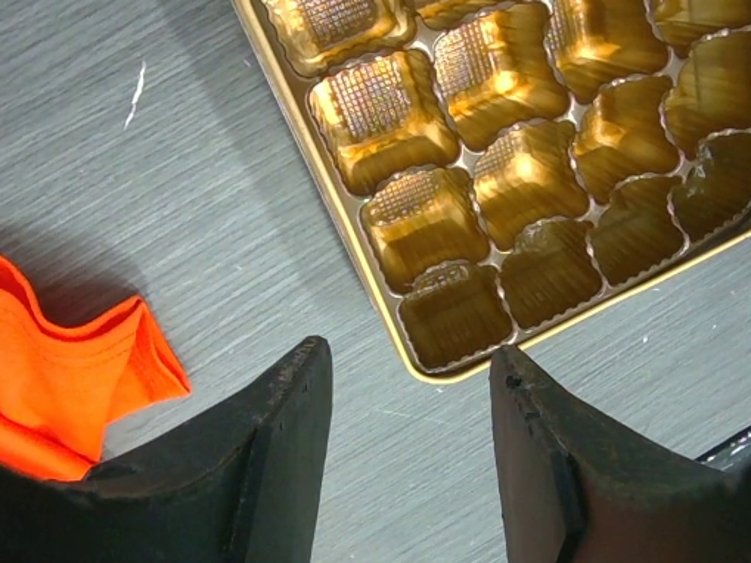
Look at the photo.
Operator: After a pan to centre the gold tin seen at (521,67) that stops halfway, on which side of centre does the gold tin seen at (521,67) remain, left or right?
Robot: Right
Operator: If the photo were flipped vertically, which side would the gold tin seen at (521,67) be on, right or left?
Robot: Right
